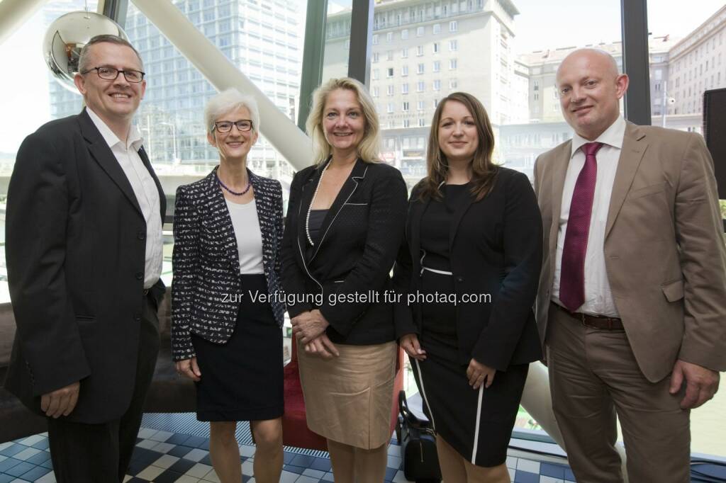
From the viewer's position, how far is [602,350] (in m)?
1.76

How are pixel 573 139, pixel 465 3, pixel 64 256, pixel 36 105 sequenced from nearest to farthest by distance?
pixel 64 256 → pixel 573 139 → pixel 465 3 → pixel 36 105

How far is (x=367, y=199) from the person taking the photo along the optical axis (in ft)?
6.34

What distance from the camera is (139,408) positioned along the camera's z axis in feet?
6.33

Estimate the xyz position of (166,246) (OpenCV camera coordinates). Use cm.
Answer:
(-182, 5, 455)

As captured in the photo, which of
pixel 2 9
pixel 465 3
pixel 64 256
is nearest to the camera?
pixel 64 256

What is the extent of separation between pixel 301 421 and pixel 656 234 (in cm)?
191

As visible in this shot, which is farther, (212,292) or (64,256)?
(212,292)

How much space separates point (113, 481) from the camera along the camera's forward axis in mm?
1718

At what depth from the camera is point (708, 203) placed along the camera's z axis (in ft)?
5.32

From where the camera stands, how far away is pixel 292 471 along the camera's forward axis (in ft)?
9.16

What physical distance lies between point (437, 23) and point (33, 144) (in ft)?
9.13

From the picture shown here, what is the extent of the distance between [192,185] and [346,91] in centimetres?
75

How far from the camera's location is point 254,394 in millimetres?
2100

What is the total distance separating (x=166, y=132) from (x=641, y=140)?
14.0ft

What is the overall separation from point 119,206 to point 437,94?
2.41 metres

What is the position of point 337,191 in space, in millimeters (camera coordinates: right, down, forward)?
(-102, -203, 1994)

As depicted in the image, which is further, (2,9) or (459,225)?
(2,9)

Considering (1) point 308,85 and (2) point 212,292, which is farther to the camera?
(1) point 308,85

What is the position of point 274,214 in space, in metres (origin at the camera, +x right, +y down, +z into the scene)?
(-0.39, -0.12, 2.15)

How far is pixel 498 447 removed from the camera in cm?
175

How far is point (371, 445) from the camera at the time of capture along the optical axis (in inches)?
77.4

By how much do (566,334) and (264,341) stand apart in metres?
1.23
